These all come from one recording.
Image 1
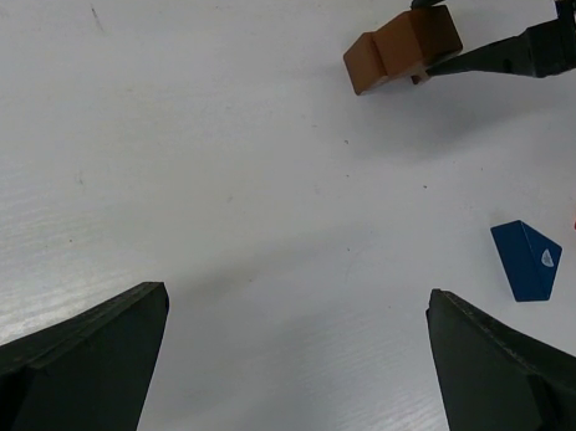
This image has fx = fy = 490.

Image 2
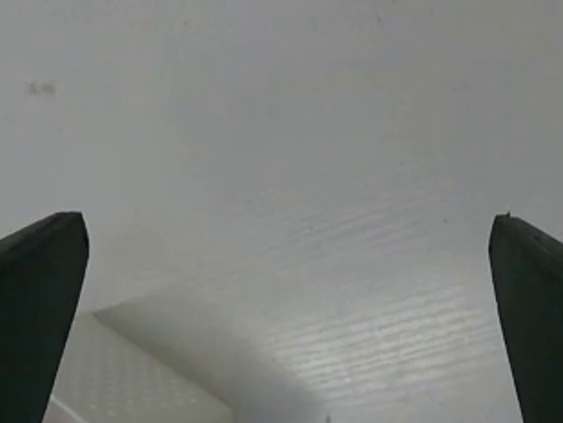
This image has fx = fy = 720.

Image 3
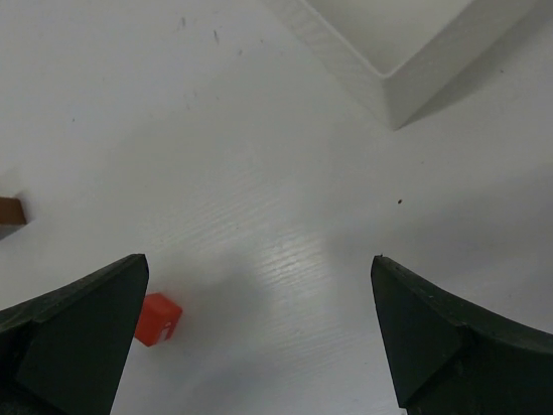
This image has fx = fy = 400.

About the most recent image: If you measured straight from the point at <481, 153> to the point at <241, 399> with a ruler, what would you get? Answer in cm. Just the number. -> 25.2
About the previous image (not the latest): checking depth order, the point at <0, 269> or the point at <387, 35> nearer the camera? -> point at <0, 269>
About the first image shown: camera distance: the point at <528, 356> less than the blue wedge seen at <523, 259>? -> yes
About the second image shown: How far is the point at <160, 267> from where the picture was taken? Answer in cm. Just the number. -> 41.5
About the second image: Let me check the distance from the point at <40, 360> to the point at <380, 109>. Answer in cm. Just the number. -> 26.2
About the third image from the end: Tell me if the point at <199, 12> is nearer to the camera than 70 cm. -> yes
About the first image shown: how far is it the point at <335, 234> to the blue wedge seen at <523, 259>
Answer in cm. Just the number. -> 13.4
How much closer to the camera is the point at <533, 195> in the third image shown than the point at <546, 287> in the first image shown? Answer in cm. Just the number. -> 6.1
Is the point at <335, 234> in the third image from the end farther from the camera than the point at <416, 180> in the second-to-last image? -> no
